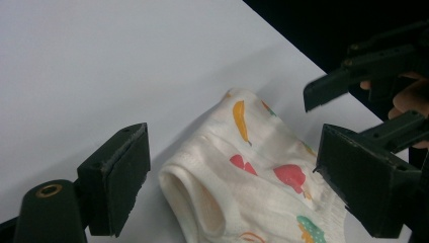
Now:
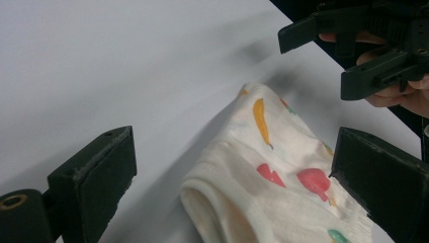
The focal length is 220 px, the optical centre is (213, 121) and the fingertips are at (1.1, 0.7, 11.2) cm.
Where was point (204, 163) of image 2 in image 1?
[181, 152]
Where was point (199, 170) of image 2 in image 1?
[176, 158]
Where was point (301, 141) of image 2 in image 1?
[280, 140]
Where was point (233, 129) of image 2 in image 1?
[211, 125]
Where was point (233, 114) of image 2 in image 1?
[213, 113]
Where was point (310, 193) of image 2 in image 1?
[284, 185]
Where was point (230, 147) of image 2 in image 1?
[206, 139]
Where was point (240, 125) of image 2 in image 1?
[218, 122]
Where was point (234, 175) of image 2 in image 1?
[207, 163]
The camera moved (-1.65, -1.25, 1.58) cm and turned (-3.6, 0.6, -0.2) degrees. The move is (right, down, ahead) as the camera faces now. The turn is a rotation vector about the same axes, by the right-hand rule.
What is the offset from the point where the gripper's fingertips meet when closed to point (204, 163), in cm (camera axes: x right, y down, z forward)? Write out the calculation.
In image 1: (181, 152)
Lens distortion: small
Corrected for the turn = (181, 152) rotated by (3.6, -0.6, 0.2) degrees = (179, 138)
Disparity in x = 179 − 204 = -25 px
Pixels from centre = 179 − 213 = -34 px
Depth = (focal length × move right − pixels from centre × move ahead) ÷ disparity = (220 × (-1.65) − (-34) × 1.58) ÷ (-25) = (-363 − (-53.72)) ÷ (-25) = -309.28 ÷ (-25) = 12.4 cm
Right of the camera = (x − centre x) × depth ÷ focal length = (204 − 213) × 12.4 ÷ 220 = -0.5 cm
Down from the camera = (y − centre y) × depth ÷ focal length = (163 − 121) × 12.4 ÷ 220 = 2.4 cm
From the fingertips = (right, down, depth) − fingertips = (-0.5, 2.4, 12.4) − (1.1, 0.7, 11.2) = (-1.6, 1.7, 1.2) cm
Is that point where the fingertips would close? no
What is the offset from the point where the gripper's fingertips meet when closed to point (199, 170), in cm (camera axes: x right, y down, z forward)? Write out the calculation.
In image 1: (176, 158)
Lens distortion: small
Corrected for the turn = (176, 158) rotated by (3.6, -0.6, 0.2) degrees = (174, 144)
Disparity in y = 144 − 170 = -26 px
Pixels from centre = 144 − 121 = 23 px
Depth = (focal length × move down − pixels from centre × move ahead) ÷ disparity = (220 × (-1.25) − 23 × 1.58) ÷ (-26) = (-275 − 36.34) ÷ (-26) = -311.34 ÷ (-26) = 12.0 cm
Right of the camera = (x − centre x) × depth ÷ focal length = (199 − 213) × 12.0 ÷ 220 = -0.8 cm
Down from the camera = (y − centre y) × depth ÷ focal length = (170 − 121) × 12.0 ÷ 220 = 2.7 cm
From the fingertips = (right, down, depth) − fingertips = (-0.8, 2.7, 12.0) − (1.1, 0.7, 11.2) = (-1.9, 2.0, 0.8) cm
Is that point where the fingertips would close? no
